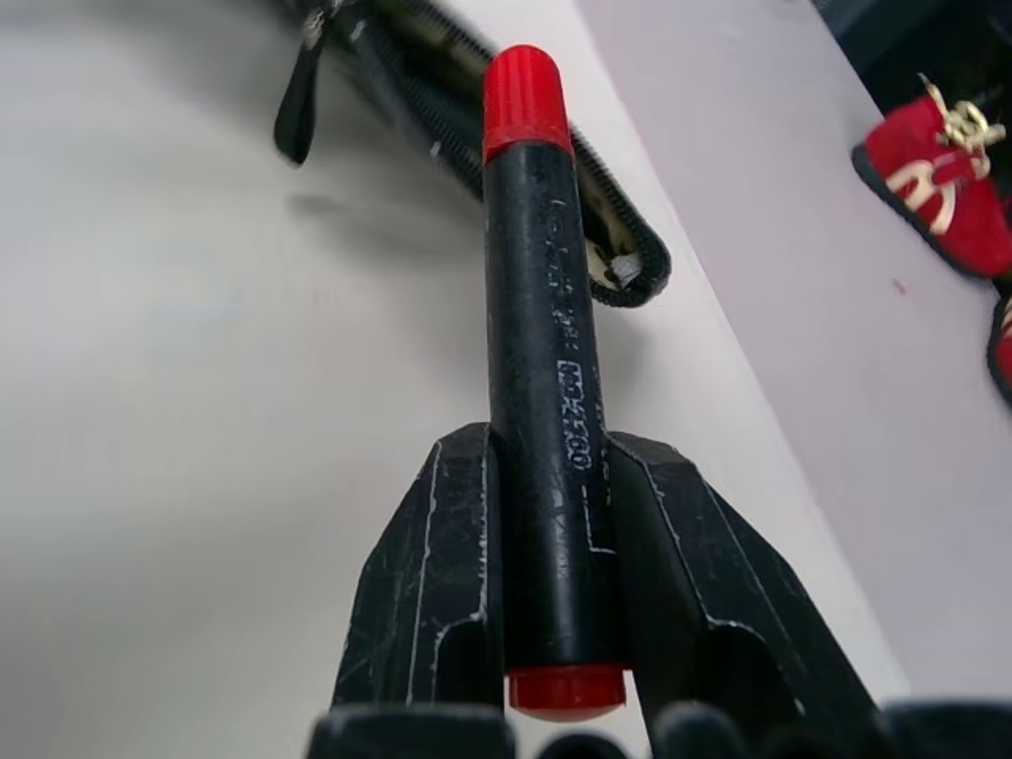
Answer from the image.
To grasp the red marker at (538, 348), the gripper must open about 1.7 centimetres.
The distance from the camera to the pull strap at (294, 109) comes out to 21.1 centimetres.
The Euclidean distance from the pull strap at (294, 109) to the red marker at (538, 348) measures 16.5 centimetres.
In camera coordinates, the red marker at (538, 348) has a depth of 9.4 centimetres.
